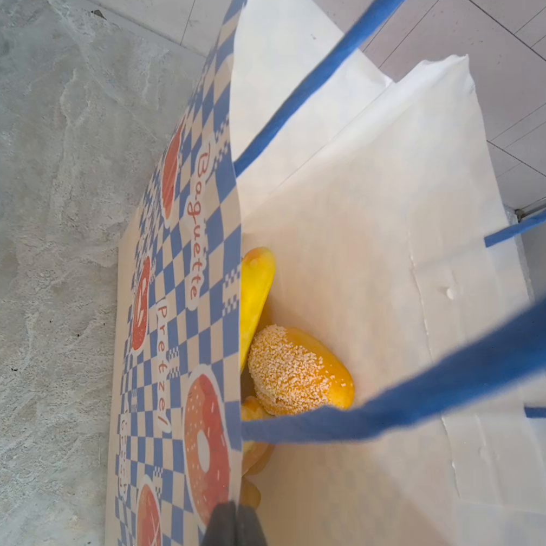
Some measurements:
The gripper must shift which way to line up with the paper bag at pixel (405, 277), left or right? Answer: Right
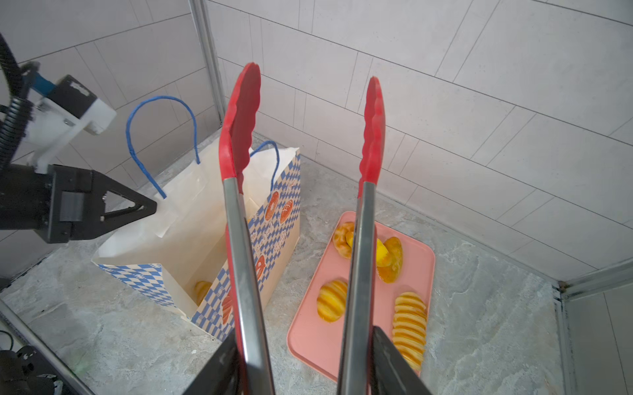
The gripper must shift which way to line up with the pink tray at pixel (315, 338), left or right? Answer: Right
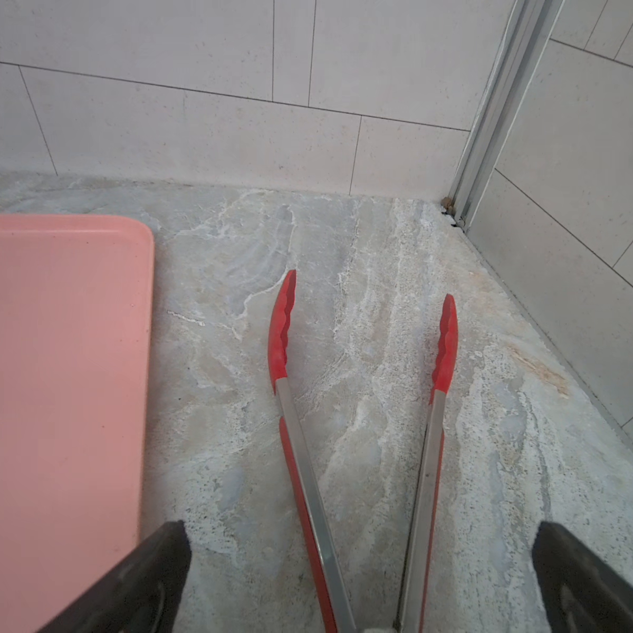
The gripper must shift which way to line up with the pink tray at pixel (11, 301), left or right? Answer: Left
